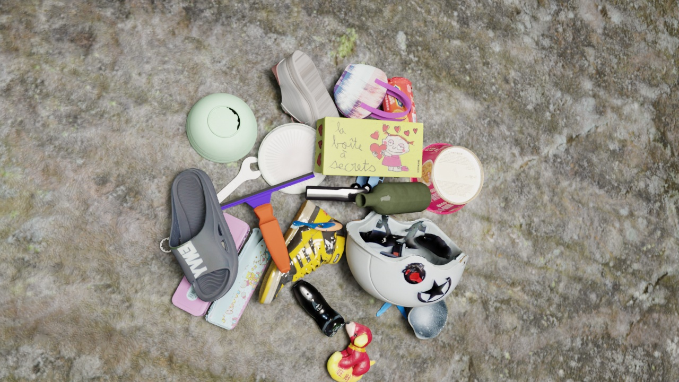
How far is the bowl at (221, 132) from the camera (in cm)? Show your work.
Opposite edges: (186, 127), (257, 127)
True size across the view ~ 14.9 cm
Size in the image = 257 - 186 = 71 px
Focal length ~ 490 px
Distance from the camera = focal length * true size / size in the image = 490 * 14.9 / 71 = 102.8 cm
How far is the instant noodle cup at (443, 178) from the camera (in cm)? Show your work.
Opposite edges: (410, 178), (483, 178)
True size across the view ~ 17.4 cm
Size in the image = 483 - 410 = 73 px
Distance from the camera = focal length * true size / size in the image = 490 * 17.4 / 73 = 116.8 cm
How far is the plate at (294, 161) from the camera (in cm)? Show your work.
Opposite edges: (293, 122), (293, 194)
True size across the view ~ 15.5 cm
Size in the image = 194 - 122 = 72 px
Distance from the camera = focal length * true size / size in the image = 490 * 15.5 / 72 = 105.5 cm
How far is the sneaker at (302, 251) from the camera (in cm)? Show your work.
Opposite edges: (320, 207), (262, 303)
True size across the view ~ 23.9 cm
Size in the image = sqrt((320 - 262)**2 + (303 - 207)**2) = 112 px
Distance from the camera = focal length * true size / size in the image = 490 * 23.9 / 112 = 104.6 cm
